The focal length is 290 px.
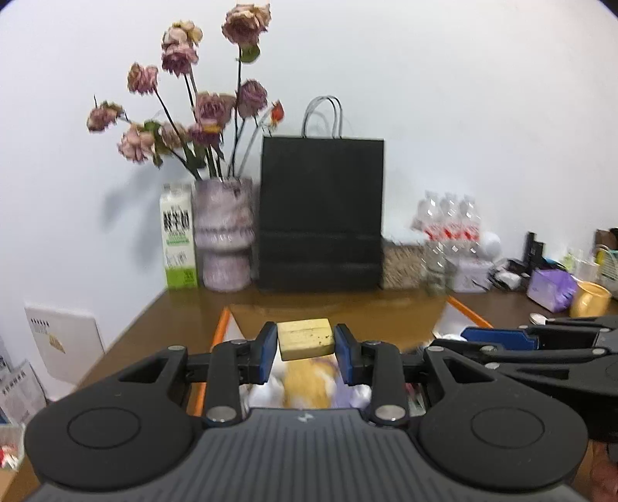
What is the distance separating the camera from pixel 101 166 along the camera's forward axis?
61.3 cm

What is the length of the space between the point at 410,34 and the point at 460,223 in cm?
52.8

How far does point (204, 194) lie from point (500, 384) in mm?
568

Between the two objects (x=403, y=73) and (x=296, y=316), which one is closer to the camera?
(x=296, y=316)

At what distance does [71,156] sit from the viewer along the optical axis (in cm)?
59.4

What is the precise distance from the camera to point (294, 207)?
56.8 cm

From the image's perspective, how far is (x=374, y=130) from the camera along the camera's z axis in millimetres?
632

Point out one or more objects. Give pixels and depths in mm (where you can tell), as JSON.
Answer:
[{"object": "milk carton", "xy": [177, 241], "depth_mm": 582}, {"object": "purple pack", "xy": [550, 284], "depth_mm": 471}, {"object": "yellow block", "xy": [306, 339], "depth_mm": 139}, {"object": "black paper bag", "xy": [321, 212], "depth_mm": 571}, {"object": "yellow mug", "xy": [589, 305]}]

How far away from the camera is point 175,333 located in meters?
0.419

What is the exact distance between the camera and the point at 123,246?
2.216 ft

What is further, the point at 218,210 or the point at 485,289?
the point at 485,289

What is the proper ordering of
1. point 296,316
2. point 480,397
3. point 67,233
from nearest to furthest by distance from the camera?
point 480,397 → point 296,316 → point 67,233

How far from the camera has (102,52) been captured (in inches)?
20.16

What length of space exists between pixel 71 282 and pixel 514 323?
3.866ft

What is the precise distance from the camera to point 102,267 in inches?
27.02

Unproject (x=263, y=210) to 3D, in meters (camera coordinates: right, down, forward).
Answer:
(-0.087, -0.096, 0.566)

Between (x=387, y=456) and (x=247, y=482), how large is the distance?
0.027 metres

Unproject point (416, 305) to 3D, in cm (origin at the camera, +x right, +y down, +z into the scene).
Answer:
(15.9, 6.9, 39.5)
